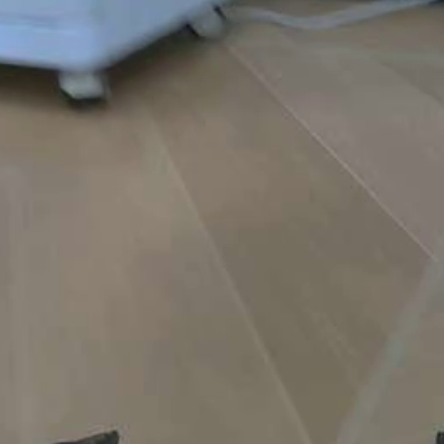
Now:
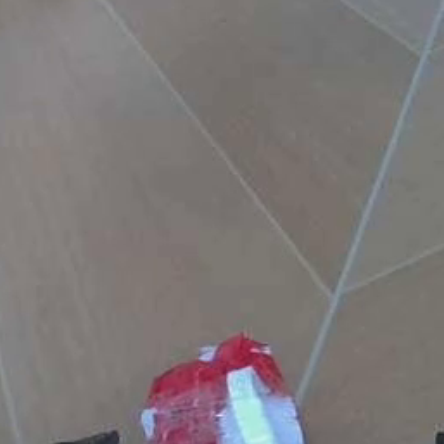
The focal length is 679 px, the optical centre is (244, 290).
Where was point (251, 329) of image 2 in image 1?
out of view
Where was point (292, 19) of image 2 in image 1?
[330, 207]
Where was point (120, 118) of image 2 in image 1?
[167, 273]
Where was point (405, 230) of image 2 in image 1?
[394, 418]
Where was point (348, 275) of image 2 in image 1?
out of view
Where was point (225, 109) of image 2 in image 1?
[258, 280]
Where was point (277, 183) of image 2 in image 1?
[291, 356]
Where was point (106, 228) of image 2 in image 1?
[137, 372]
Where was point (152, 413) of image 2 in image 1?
out of view
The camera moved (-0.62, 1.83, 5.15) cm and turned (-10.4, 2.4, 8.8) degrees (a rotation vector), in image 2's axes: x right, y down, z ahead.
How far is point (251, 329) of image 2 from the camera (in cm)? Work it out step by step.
In image 1: out of view, so can't triangulate
Depth by eye ≈ 28.6 cm
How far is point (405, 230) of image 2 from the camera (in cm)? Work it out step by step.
In image 1: (394, 418)
Lens distortion: small
Without the rotation = (394, 418) rotated by (10.4, -2.4, -8.8) degrees = (371, 272)
Shift in y = 272 - 230 = 42 px
Pixels from centre = 272 - 290 = -18 px
Depth = (focal length * move down - pixels from centre * move ahead) / shift = (679 * 1.83 - (-18) * 5.15) / 42 = (1242.57 - (-92.7)) / 42 = 1335.27 / 42 = 31.8 cm
